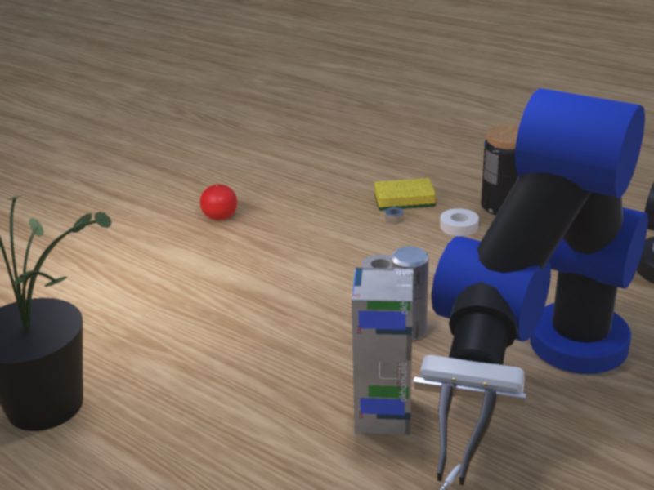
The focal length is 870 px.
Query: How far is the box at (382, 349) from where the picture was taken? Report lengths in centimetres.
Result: 104.1 centimeters
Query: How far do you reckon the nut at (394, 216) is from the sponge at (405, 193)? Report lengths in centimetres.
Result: 7.0 centimeters
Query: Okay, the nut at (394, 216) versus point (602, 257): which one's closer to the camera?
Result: point (602, 257)
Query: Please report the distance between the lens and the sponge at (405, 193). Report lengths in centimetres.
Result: 162.0 centimeters
